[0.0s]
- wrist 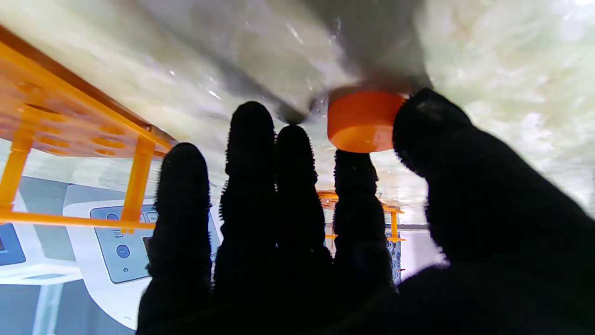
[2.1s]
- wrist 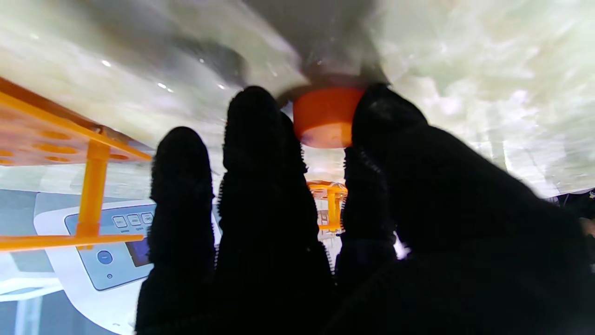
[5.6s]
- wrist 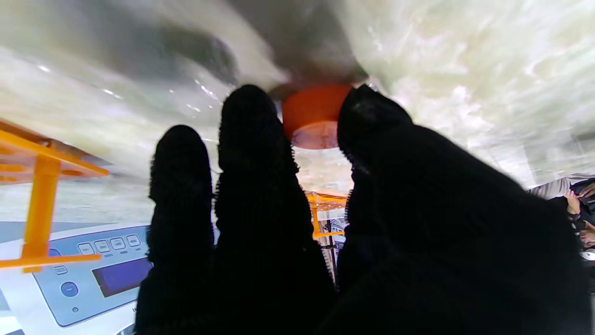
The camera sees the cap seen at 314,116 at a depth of 9.3 cm.
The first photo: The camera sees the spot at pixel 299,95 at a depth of 9.9 cm.
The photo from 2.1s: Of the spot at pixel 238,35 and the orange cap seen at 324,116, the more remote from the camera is the orange cap seen at 324,116.
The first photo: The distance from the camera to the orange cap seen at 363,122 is 9.0 cm.
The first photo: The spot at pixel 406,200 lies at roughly 34.4 cm from the camera.
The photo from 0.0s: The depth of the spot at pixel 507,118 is 10.8 cm.
